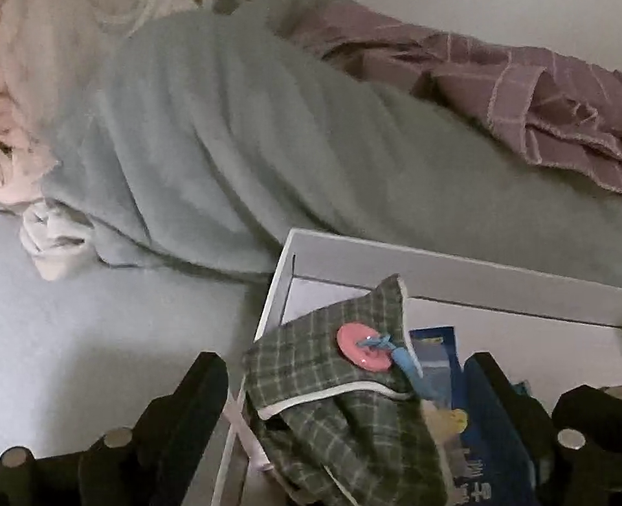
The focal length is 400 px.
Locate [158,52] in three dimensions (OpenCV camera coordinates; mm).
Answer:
(-110, -140, 241)

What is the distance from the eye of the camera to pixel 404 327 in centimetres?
16.9

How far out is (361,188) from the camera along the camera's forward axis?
0.247 m

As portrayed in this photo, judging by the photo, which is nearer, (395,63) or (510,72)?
(510,72)

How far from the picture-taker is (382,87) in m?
0.298

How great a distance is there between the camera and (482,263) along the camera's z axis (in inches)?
8.79

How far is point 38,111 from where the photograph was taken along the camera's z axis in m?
0.424

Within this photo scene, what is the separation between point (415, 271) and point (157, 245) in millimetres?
173

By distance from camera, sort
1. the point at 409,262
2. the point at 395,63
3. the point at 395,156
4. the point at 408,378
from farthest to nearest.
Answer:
the point at 395,63 > the point at 395,156 > the point at 409,262 > the point at 408,378

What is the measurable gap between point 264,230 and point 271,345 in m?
0.105

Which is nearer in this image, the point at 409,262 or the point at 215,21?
the point at 409,262

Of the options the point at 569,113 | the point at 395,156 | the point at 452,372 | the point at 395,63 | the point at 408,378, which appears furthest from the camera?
the point at 395,63

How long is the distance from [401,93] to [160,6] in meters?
0.702

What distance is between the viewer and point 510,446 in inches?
2.97

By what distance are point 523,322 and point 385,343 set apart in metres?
0.143

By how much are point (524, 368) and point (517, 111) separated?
0.175 m

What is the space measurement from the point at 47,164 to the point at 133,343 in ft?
0.836

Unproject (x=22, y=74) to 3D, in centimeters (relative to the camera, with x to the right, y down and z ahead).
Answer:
(-39.5, -23.6, 39.2)

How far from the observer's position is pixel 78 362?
0.211 meters

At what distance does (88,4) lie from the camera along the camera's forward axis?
0.488 metres

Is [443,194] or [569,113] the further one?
[569,113]

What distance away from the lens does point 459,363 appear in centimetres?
20.7

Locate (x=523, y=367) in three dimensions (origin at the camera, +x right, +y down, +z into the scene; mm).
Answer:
(130, 71, 213)
